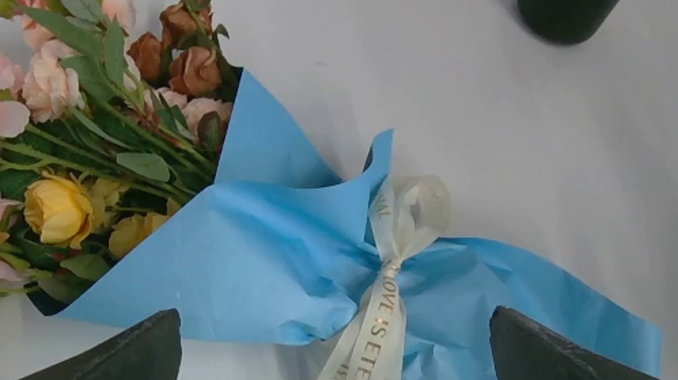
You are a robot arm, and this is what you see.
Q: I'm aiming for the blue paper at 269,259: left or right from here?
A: I'm going with left.
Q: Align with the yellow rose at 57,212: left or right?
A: Pretty sure it's left.
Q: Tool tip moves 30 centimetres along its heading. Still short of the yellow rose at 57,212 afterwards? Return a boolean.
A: false
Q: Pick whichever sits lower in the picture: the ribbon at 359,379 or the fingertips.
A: The ribbon at 359,379 is lower in the picture.
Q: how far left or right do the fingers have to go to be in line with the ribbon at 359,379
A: Probably 1.0 centimetres right.
